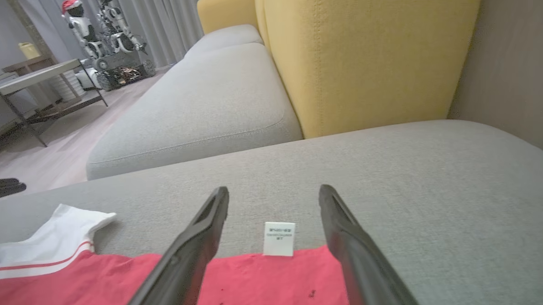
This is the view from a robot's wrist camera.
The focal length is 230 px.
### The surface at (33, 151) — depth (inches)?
approximately 65.3 in

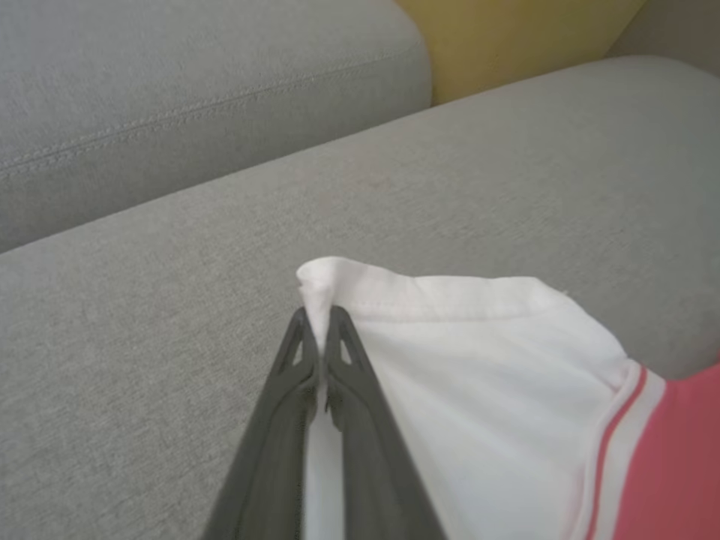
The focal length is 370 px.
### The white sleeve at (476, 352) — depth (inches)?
approximately 6.4 in

